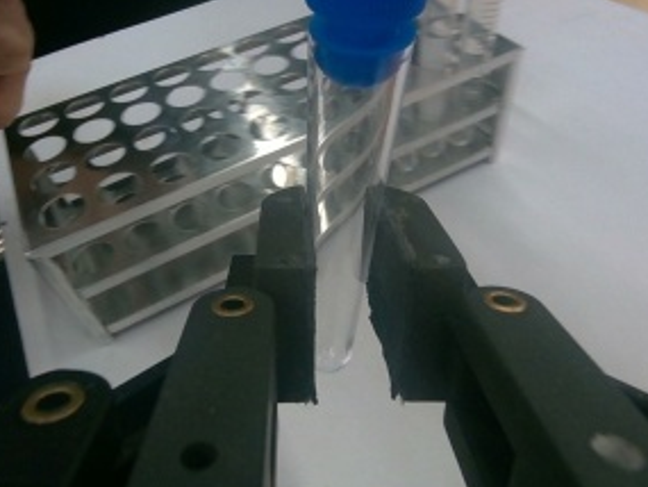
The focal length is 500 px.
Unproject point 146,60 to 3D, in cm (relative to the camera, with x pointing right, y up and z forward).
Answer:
(-15.0, 15.4, 40.7)

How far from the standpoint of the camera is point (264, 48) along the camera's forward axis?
26.4cm

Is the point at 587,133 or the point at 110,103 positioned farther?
the point at 587,133

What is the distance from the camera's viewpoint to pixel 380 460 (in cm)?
19.5

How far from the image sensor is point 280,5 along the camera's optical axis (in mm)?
458

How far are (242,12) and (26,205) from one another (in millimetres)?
327

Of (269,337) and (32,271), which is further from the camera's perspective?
(32,271)

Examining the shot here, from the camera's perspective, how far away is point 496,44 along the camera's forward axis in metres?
0.25

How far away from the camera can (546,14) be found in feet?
1.34

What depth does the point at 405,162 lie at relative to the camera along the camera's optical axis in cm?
27.2

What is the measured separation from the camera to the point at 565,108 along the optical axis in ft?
1.08

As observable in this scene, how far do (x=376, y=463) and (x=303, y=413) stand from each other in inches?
1.40

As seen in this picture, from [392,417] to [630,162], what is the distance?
0.21 m

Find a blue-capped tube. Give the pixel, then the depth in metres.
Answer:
[346,167], 0.074 metres

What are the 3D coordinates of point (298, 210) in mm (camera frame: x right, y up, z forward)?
(-5, 6, 89)

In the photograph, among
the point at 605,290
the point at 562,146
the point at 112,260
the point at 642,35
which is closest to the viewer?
the point at 112,260

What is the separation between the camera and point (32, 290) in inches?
10.36

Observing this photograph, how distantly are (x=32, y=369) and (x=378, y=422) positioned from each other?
16.5 cm
